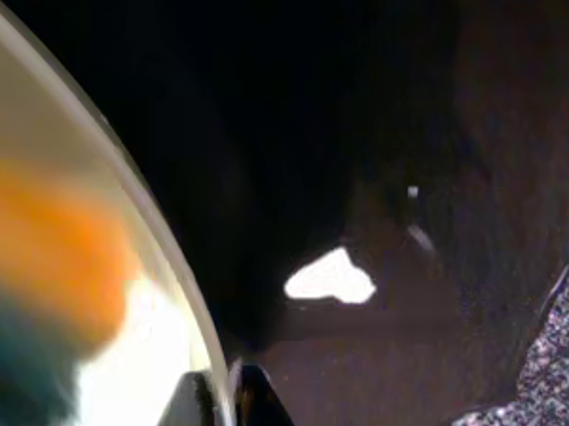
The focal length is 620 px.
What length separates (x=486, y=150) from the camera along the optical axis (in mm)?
87

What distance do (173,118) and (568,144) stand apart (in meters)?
0.053

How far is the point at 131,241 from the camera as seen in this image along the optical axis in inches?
3.60

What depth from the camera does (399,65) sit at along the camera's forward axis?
8.1 cm

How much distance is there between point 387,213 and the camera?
0.303 feet

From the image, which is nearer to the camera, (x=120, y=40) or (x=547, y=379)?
(x=120, y=40)

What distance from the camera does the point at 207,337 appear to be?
0.327ft

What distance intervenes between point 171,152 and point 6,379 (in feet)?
0.172

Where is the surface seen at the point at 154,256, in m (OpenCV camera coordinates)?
(-0.020, 0.007, 0.093)

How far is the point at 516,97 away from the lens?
3.29 inches

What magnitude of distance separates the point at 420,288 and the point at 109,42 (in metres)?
0.060

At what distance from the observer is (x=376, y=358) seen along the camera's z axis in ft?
0.352

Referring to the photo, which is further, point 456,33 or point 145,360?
point 145,360

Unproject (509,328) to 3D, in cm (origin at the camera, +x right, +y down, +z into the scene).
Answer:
(3.6, 1.8, 10.5)

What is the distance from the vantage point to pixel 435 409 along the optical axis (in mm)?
114
